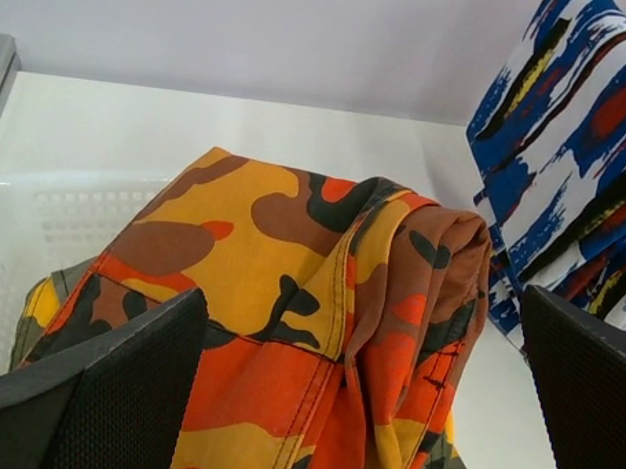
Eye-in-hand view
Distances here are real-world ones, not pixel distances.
the point at <198, 458> to the point at <530, 242> straight line: 33 centimetres
the point at <164, 32> to the point at <515, 403> straight line: 57 centimetres
the point at <522, 444> to the point at <52, 432> straight line: 48 centimetres
the point at <198, 458> camera distance: 28 centimetres
the point at <522, 444> z distance from camera: 47 centimetres
